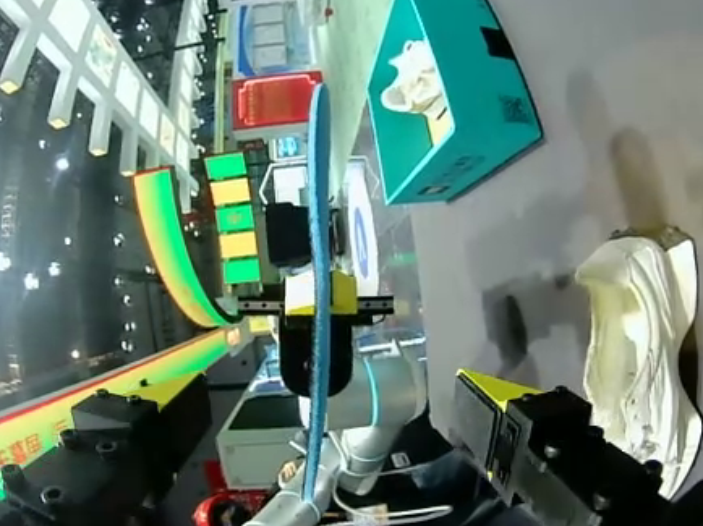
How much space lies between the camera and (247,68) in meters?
6.965

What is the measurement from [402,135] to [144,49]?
29.785 ft

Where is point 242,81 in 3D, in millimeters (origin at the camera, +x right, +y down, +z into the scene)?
(-2540, -4293, 7026)

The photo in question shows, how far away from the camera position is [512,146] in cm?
42.2

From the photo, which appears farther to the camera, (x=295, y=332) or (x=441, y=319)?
(x=441, y=319)

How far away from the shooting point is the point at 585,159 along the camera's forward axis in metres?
0.320

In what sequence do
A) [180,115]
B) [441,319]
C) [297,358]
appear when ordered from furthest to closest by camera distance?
[180,115] → [441,319] → [297,358]

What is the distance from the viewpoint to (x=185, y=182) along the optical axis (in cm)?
774.9

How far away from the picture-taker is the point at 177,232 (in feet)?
22.844

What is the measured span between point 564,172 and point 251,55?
8471mm

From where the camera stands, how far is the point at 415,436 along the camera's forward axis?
2.208 metres

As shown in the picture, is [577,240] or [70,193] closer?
[577,240]

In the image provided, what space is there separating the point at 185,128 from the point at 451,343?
9064mm

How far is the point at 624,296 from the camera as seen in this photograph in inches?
9.15

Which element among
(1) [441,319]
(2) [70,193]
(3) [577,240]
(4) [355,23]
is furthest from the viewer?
(2) [70,193]

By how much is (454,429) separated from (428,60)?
2.722 feet

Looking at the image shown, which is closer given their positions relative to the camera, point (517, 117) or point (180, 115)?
point (517, 117)

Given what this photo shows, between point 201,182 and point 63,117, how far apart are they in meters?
3.924

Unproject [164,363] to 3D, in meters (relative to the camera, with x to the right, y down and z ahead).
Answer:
(-4.185, 2.305, 6.708)

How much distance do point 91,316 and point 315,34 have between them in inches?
298.23

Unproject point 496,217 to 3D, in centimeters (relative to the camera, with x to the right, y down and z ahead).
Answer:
(24.8, -7.6, 54.7)

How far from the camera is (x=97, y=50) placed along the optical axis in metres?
4.695

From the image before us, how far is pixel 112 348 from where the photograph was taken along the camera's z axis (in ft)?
18.746
